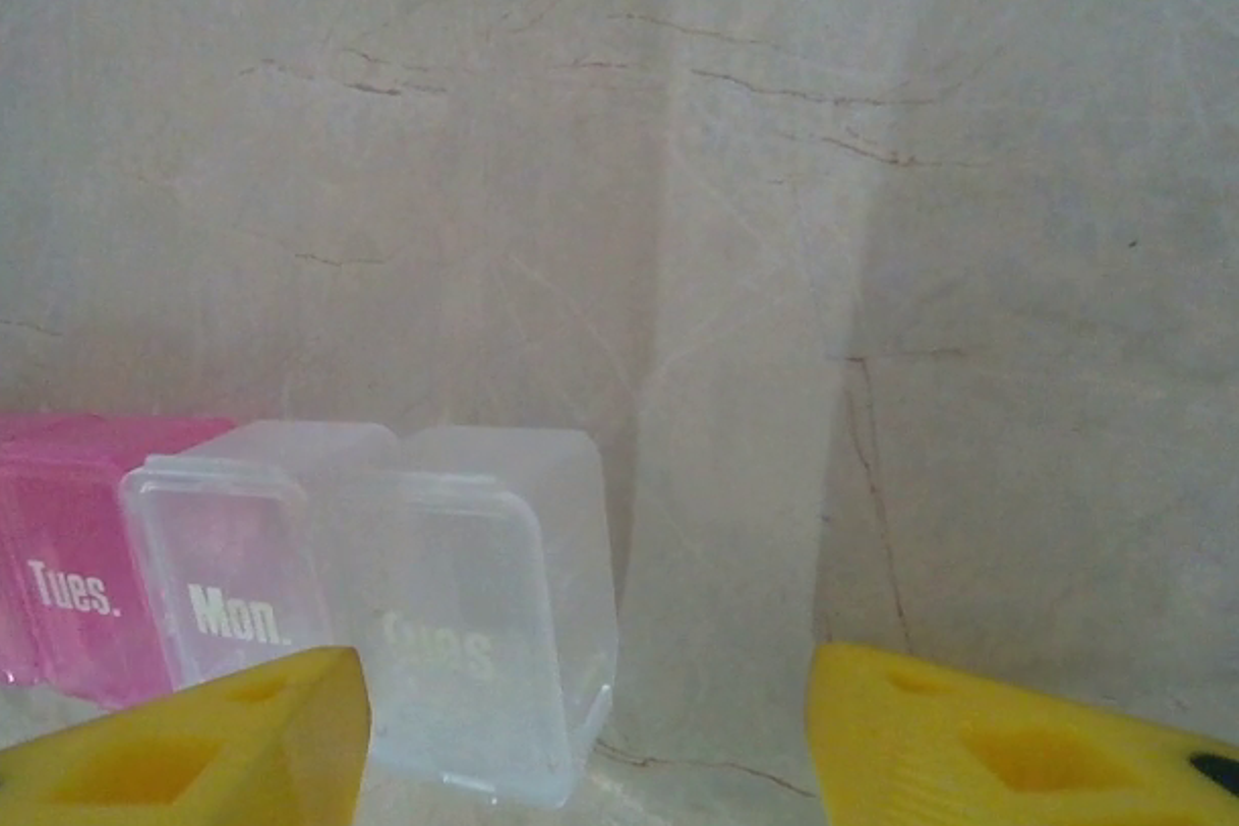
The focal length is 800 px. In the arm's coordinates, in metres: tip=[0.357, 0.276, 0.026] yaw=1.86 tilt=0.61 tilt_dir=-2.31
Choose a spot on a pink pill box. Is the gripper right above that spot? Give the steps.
Pink pill box: at (55, 477)
Going straight down, the gripper lands at: (591, 688)
Gap right in the image ≈ -0.071 m
Gap up in the image ≈ 0.025 m
Image right, in the arm's axes = (cos(yaw), sin(yaw)) = (cos(1.86), sin(1.86)) = (-0.285, 0.958)
Image up, in the arm's axes = (-sin(yaw), cos(yaw)) = (-0.958, -0.285)
Move = gap right · image right + gap up · image up = -0.071 · (-0.285, 0.958) + 0.025 · (-0.958, -0.285) = (-0.004, -0.075) m
Goal = tip + move = (0.357, 0.276) + (-0.004, -0.075) = (0.353, 0.201) m
Length of the move = √((-0.004)² + (-0.075)²) = 0.075 m
Lined up (within 0.02 m)? 0.075 ≥ 0.02, so no
